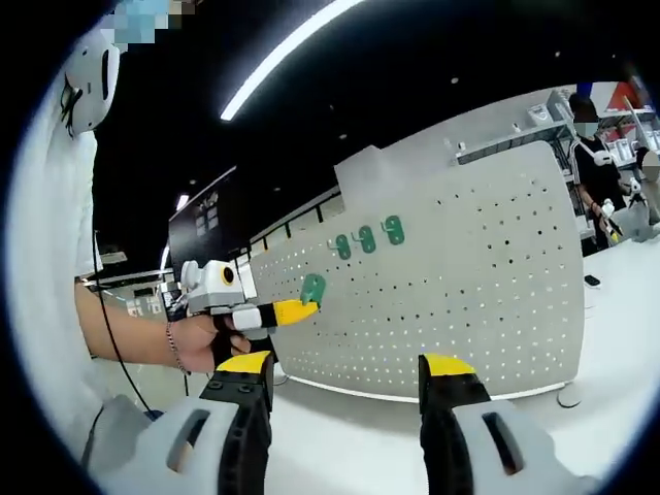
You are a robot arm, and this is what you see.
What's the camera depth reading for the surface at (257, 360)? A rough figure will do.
4 inches.
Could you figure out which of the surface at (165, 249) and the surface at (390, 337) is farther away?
The surface at (165, 249).
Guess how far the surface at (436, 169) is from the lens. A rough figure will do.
95 inches.
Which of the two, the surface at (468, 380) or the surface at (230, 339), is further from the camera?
The surface at (230, 339).
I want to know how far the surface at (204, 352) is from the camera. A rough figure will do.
9 inches.
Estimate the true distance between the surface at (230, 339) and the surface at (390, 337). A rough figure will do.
10 inches.
